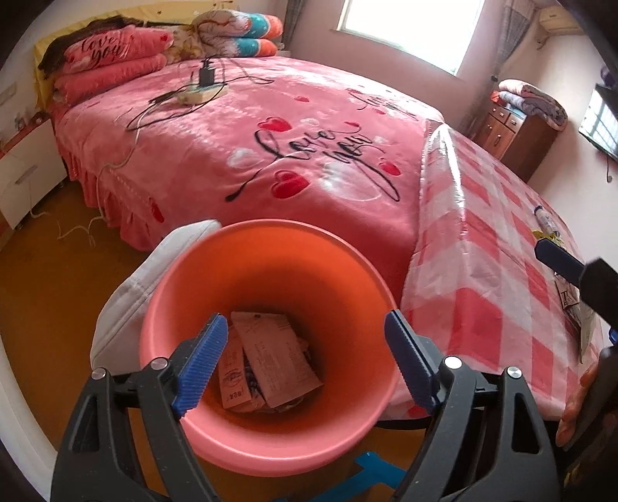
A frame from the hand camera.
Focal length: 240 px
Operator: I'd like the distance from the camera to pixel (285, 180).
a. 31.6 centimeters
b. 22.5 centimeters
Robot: a
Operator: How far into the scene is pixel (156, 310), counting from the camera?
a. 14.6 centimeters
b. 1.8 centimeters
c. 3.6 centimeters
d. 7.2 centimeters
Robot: a
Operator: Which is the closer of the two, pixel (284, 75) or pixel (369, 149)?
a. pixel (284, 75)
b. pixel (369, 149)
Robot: b
